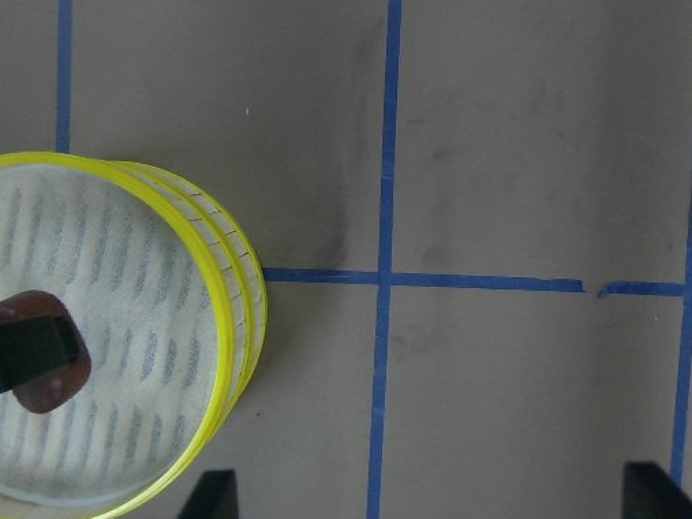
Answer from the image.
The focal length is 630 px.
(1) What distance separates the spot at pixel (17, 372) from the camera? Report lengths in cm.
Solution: 27.0
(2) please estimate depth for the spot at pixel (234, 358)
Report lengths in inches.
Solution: 14.7
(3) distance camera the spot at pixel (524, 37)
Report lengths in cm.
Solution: 45.8
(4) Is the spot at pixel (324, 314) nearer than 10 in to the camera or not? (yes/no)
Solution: no
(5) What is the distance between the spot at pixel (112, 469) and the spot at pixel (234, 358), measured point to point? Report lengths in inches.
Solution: 4.5
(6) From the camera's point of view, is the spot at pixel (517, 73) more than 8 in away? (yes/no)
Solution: yes
